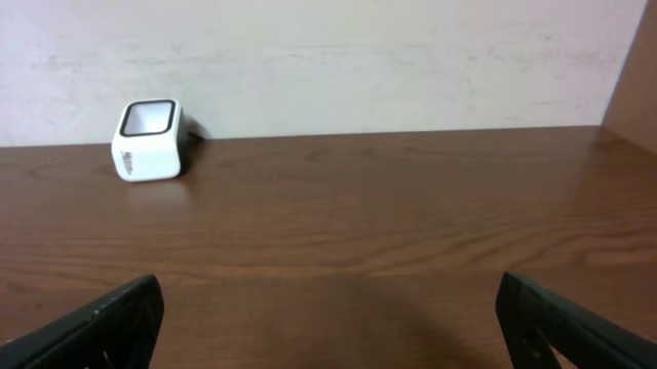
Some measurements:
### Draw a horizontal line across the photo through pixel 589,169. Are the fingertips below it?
Yes.

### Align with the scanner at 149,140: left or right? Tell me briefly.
For the scanner at 149,140, it's left.

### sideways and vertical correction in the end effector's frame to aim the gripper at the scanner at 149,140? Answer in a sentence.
Move the gripper 245 mm to the left and 65 mm down.

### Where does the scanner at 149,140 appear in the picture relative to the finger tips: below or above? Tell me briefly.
In the picture, the scanner at 149,140 is above the finger tips.

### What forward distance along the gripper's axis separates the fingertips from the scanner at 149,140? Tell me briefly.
365 mm along the approach axis.

